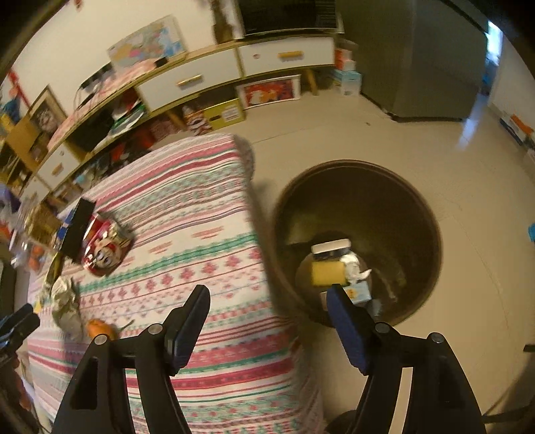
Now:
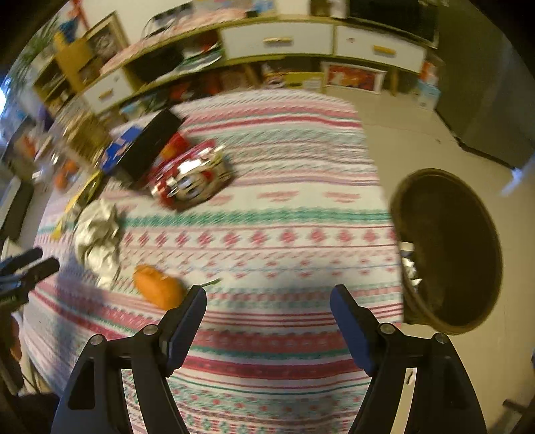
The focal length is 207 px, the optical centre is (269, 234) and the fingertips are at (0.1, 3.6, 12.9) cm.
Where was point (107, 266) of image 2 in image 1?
[73, 325]
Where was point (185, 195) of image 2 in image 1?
[103, 264]
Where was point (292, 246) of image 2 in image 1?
[170, 286]
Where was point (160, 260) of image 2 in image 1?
[102, 313]
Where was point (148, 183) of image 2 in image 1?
[81, 260]
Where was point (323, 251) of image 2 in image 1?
[192, 285]
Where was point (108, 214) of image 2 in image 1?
[66, 286]
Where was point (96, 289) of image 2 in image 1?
[71, 343]
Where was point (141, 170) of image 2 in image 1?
[76, 251]
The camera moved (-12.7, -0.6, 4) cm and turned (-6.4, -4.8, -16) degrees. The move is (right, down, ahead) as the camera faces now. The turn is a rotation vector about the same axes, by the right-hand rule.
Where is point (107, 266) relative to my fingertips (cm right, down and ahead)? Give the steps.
In image 1: (73, 325)
Lens distortion: too large to triangulate
Depth by eye ≈ 18.6 cm
Right of the camera ≈ -19.0 cm
Down from the camera ≈ 3.7 cm
Offset = (right, down, depth) - fingertips = (-19.0, 3.7, 18.6) - (0.1, 3.6, 12.9) = (-19.1, 0.1, 5.7) cm
Is that point where the fingertips would close? no
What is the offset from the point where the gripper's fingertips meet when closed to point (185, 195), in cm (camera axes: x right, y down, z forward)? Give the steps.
In image 1: (103, 264)
Lens distortion: too large to triangulate
Depth by eye ≈ 19.7 cm
Right of the camera ≈ -8.6 cm
Down from the camera ≈ -4.0 cm
Offset = (right, down, depth) - fingertips = (-8.6, -4.0, 19.7) - (0.1, 3.6, 12.9) = (-8.7, -7.6, 6.8) cm
Is that point where the fingertips would close? no
